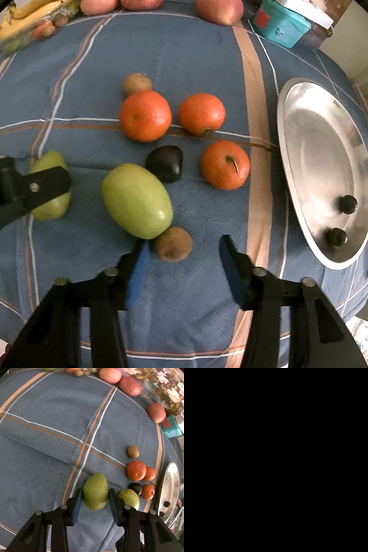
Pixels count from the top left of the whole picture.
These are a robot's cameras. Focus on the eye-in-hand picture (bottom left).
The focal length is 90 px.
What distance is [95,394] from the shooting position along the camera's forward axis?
16.6 cm

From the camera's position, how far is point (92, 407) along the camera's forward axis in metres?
0.16

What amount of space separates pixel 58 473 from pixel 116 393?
25.1 cm

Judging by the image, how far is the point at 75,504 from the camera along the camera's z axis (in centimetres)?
8.2

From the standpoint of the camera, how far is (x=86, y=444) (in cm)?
14.2

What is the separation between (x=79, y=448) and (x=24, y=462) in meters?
0.09

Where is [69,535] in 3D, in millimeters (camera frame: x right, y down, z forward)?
(-40, 130, 107)

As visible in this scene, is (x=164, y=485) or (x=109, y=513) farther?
(x=164, y=485)

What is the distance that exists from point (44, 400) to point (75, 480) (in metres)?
0.17

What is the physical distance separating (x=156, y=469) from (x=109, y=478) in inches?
6.41

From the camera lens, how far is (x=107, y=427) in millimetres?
161

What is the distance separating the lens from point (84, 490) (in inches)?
4.62

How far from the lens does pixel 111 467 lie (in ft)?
0.50

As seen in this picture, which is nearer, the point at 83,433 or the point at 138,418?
the point at 83,433

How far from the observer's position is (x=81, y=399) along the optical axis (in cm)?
15.2

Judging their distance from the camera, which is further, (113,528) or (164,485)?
(164,485)

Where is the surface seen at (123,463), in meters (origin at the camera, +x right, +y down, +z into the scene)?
(0.061, 0.006, 0.161)
